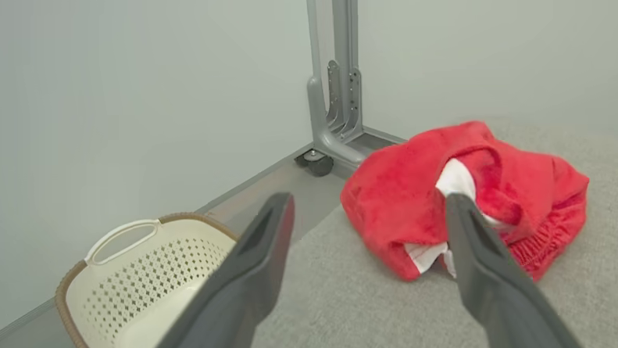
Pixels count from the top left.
Distance of pixel (x=233, y=165) from the lens?
The camera is 0.719 metres from pixel (x=233, y=165).
Next, the distance between pixel (x=233, y=165) and pixel (x=258, y=145).
About 0.061 metres, straight-line.
Looking at this photo, what's the depth of pixel (x=243, y=156)?
I'd estimate 0.725 metres.
Determine whether pixel (x=198, y=310) is located at a distance greater than 0.059 metres from the camera.
Yes.
How far is pixel (x=243, y=156) from pixel (x=198, y=310)?
That's roughly 0.659 metres.
Distance of pixel (x=258, y=145) from the lens?
The camera is 0.743 metres from pixel (x=258, y=145).
Range to pixel (x=307, y=110)?
Approximately 0.792 metres.
